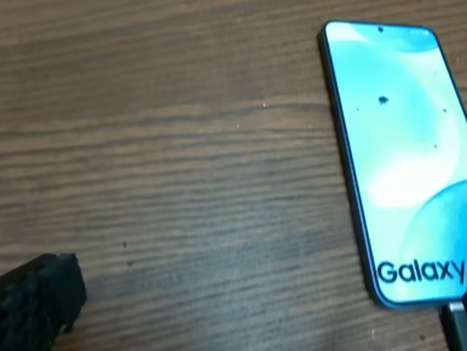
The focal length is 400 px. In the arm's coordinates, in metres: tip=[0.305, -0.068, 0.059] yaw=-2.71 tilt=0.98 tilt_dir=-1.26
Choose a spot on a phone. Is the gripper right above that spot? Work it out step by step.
Phone: at (430, 222)
Going straight down, the gripper lands at: (224, 309)
Error right in the picture ≈ 0.093 m
Error up in the picture ≈ 0.039 m
Picture right, in the arm's axes = (cos(yaw), sin(yaw)) = (cos(-2.71), sin(-2.71)) = (-0.908, -0.418)
Picture up, in the arm's axes = (-sin(yaw), cos(yaw)) = (0.418, -0.908)
Move = error right × picture right + error up × picture up = 0.093 × (-0.908, -0.418) + 0.039 × (0.418, -0.908) = (-0.068, -0.074) m
Goal = tip + move = (0.305, -0.068) + (-0.068, -0.074) = (0.237, -0.142) m
Length of the move = √((-0.068)² + (-0.074)²) = 0.100 m
Lined up (within 0.02 m)? 0.100 ≥ 0.02, so no
